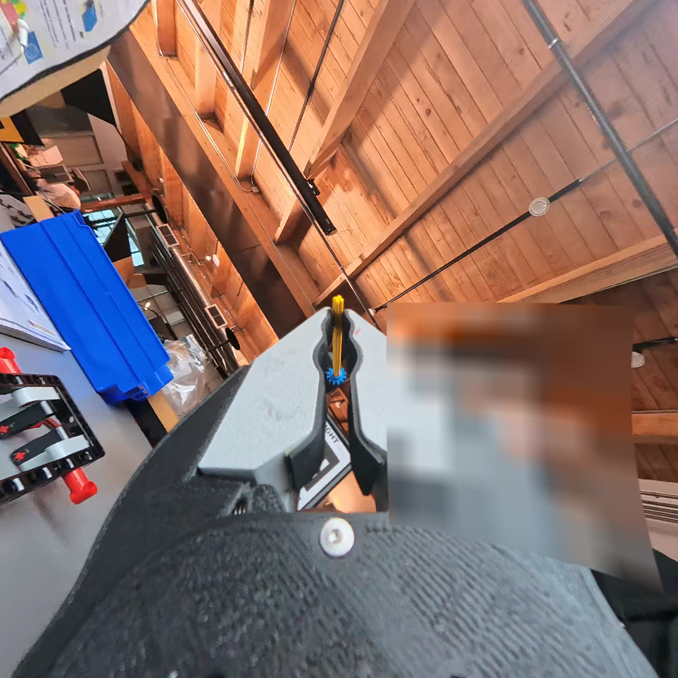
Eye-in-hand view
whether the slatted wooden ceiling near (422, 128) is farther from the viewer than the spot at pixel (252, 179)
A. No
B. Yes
A.
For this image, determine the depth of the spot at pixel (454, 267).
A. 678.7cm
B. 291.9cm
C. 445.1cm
B.
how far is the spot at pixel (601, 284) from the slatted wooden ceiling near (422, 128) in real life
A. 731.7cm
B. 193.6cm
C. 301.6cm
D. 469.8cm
B.
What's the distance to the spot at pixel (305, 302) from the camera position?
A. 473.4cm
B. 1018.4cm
A.
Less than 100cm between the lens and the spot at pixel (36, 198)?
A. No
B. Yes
B.
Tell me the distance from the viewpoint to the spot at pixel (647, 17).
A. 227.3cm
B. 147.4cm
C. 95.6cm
B.
